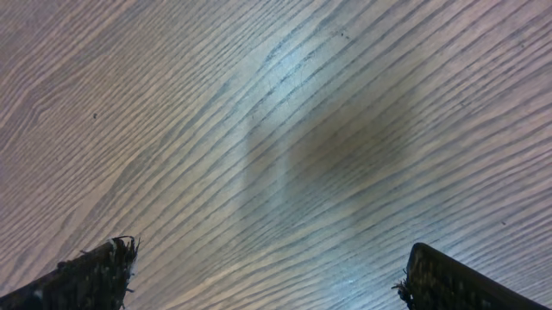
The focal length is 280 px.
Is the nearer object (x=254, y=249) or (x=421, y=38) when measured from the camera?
(x=421, y=38)

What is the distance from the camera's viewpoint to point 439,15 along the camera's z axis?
0.18m

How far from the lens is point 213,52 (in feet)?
0.67

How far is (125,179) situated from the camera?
9.33 inches

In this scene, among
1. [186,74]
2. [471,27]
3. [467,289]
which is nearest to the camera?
[467,289]

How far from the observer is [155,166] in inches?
9.06

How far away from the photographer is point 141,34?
0.21m

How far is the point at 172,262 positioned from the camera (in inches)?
9.61

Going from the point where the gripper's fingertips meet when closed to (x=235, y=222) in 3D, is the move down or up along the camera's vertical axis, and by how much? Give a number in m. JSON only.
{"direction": "down", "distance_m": 0.021}

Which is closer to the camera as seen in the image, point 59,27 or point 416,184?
point 416,184

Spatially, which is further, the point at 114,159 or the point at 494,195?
the point at 114,159

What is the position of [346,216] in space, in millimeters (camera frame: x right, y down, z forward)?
(55, 47, 210)

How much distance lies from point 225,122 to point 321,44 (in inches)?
3.50

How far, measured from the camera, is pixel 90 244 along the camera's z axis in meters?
0.26

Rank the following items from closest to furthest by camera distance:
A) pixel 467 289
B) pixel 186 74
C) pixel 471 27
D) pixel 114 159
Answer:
pixel 467 289 < pixel 471 27 < pixel 186 74 < pixel 114 159

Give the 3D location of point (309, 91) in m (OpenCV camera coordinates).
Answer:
(0.025, -0.044, 0.199)

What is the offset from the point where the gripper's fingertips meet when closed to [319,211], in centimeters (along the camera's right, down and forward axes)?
(3.5, 0.9, 11.8)

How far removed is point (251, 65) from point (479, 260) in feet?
0.71

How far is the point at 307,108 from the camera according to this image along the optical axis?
0.659ft

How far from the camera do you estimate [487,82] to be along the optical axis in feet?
0.59

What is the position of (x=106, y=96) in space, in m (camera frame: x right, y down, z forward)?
(-0.136, -0.047, 0.226)

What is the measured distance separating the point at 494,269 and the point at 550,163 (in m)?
0.08

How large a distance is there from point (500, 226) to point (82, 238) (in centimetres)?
34.2

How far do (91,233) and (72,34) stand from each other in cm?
17.2

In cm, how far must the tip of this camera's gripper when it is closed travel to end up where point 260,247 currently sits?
13.9

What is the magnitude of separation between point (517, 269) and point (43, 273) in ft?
1.33

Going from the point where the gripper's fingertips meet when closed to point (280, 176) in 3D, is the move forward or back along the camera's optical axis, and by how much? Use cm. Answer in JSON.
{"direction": "forward", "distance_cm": 11.9}
